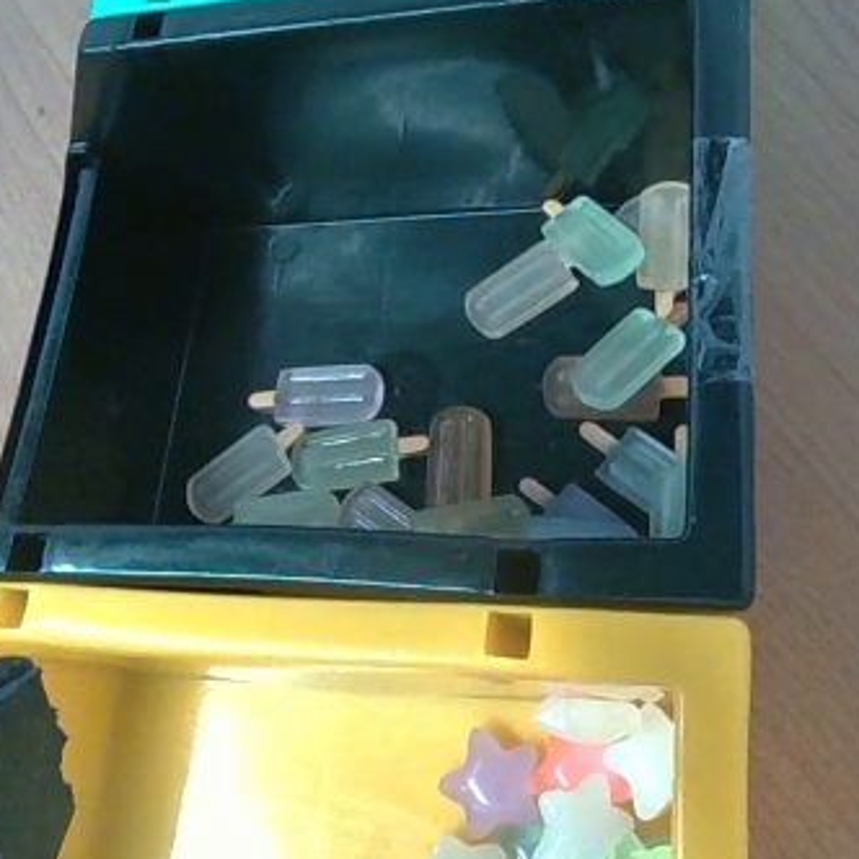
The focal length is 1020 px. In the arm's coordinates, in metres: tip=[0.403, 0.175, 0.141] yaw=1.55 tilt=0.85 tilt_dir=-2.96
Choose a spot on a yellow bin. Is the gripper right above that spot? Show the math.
Yellow bin: at (262, 749)
Going straight down, the gripper lands at: (686, 763)
Error right in the image ≈ -0.098 m
Error up in the image ≈ 0.003 m
Image right, in the arm's axes = (cos(yaw), sin(yaw)) = (cos(1.55), sin(1.55)) = (0.021, 1.000)
Image up, in the arm's axes = (-sin(yaw), cos(yaw)) = (-1.000, 0.021)
Move = error right × image right + error up × image up = -0.098 × (0.021, 1.000) + 0.003 × (-1.000, 0.021) = (-0.005, -0.098) m
Goal = tip + move = (0.403, 0.175) + (-0.005, -0.098) = (0.398, 0.077) m
Distance to move = √((-0.005)² + (-0.098)²) = 0.098 m
Lined up (within 0.02 m)? 0.098 ≥ 0.02, so no
